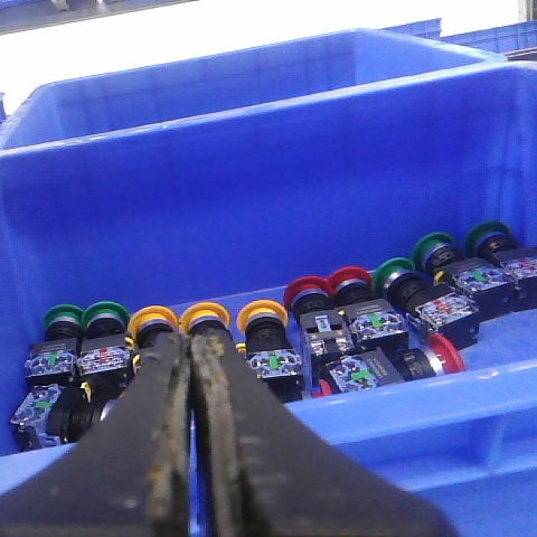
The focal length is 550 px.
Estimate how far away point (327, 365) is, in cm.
35.2
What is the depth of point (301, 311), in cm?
39.8
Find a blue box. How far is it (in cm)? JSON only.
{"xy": [94, 105], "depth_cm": 71.8}
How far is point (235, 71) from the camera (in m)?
0.716
